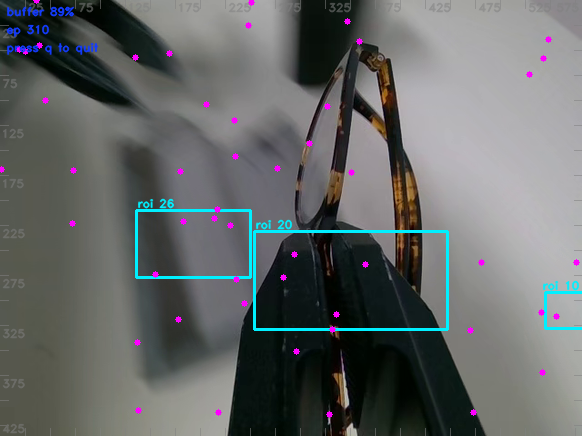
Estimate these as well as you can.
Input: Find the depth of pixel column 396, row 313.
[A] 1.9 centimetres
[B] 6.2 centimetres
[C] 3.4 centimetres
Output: B
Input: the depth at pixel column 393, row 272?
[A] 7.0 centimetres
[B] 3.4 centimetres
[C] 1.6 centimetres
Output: A
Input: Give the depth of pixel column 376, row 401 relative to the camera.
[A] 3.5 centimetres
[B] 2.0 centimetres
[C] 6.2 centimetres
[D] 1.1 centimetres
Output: C
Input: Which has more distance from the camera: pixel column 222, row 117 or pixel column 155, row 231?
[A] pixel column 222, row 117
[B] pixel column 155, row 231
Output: A
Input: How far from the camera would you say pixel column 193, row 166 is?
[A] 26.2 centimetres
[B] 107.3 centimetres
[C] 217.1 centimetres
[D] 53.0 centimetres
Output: A
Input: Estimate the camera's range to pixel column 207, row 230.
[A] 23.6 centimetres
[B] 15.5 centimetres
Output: A
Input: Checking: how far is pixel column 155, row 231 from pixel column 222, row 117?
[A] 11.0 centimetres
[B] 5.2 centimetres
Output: A
